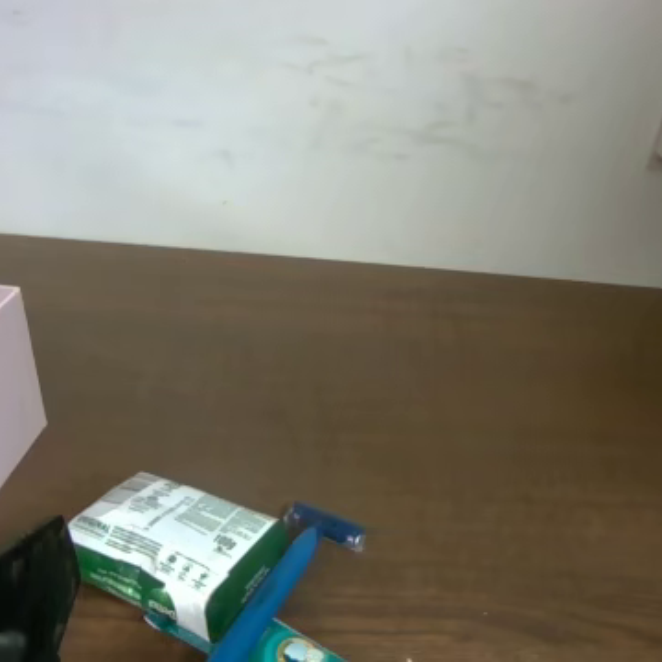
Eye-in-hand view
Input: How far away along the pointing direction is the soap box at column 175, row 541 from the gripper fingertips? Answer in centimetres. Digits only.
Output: 11.9
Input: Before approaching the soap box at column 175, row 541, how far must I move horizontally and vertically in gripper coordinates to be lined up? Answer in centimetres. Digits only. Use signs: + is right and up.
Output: (-7.9, -11.5)
